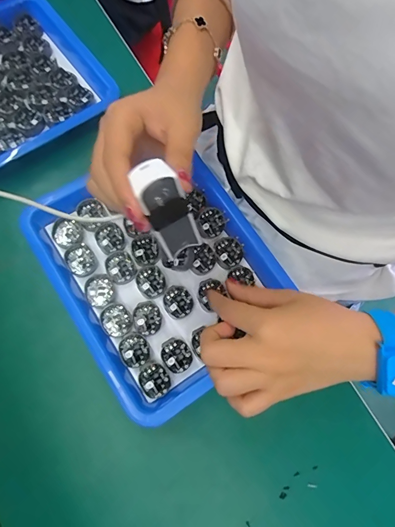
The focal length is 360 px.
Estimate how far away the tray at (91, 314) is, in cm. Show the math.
Edges: (78, 179), (205, 393)
Real span ≈ 22.2 cm
Span in the image = √((205 - 78)² + (393 - 179)²) = 249 px
Depth = focal length · real span / span in the image = 360 · 22.2 / 249 = 32.1 cm
